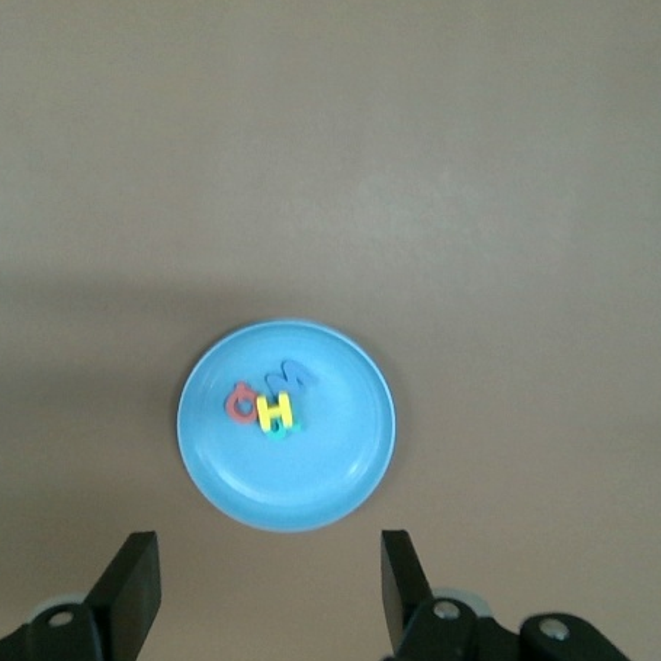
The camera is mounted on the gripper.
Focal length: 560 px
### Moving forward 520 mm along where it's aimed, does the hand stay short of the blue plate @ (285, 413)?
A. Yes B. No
B

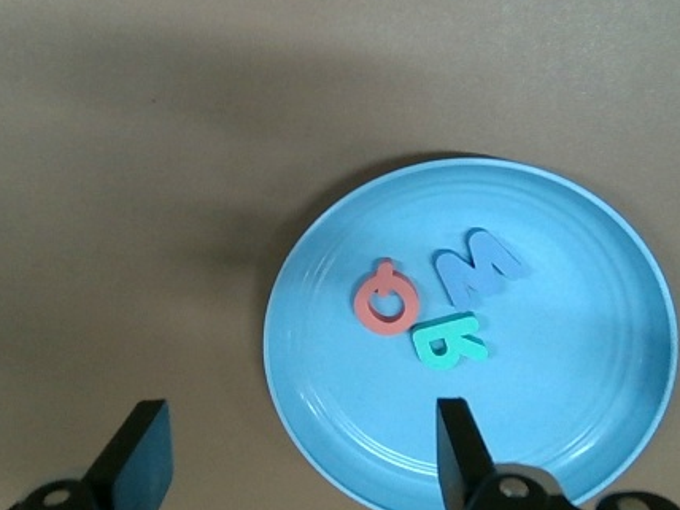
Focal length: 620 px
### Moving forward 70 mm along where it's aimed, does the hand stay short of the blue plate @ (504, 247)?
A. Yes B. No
A

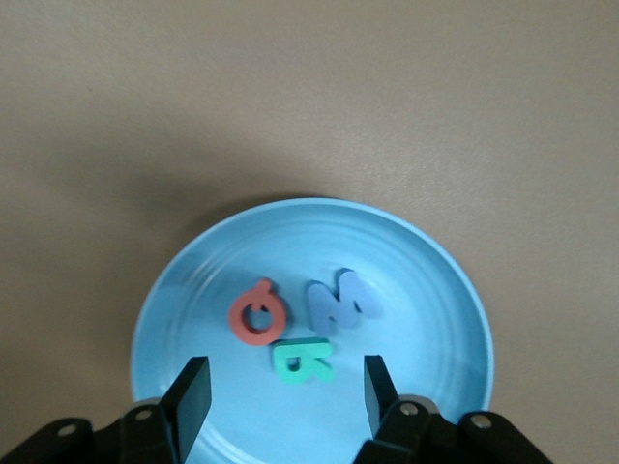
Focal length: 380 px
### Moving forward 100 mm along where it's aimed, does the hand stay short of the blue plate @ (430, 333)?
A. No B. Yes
A

